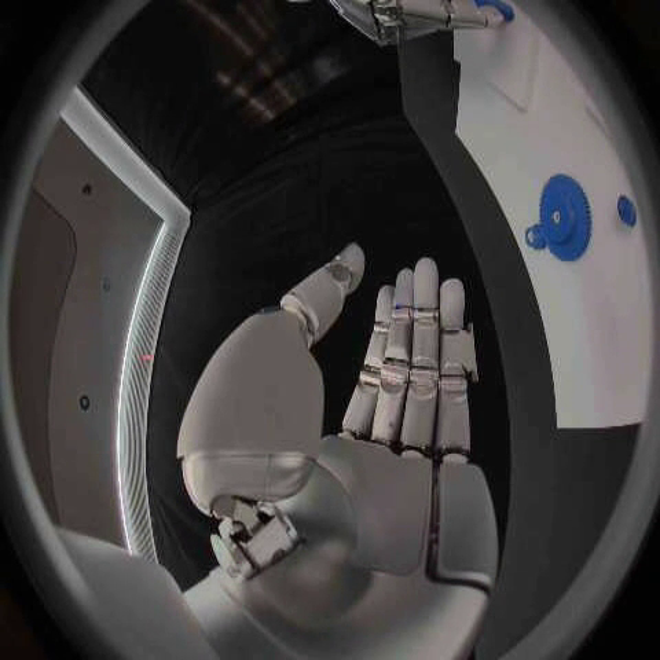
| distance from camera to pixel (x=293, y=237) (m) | 0.771 |
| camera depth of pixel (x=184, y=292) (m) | 1.017 |
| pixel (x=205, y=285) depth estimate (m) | 0.934 |
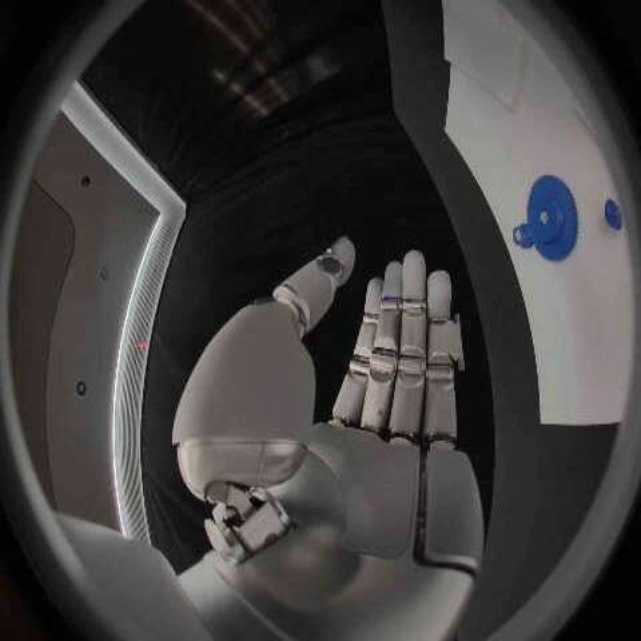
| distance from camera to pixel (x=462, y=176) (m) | 0.223 |
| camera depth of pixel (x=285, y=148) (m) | 0.960 |
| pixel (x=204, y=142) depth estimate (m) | 0.897 |
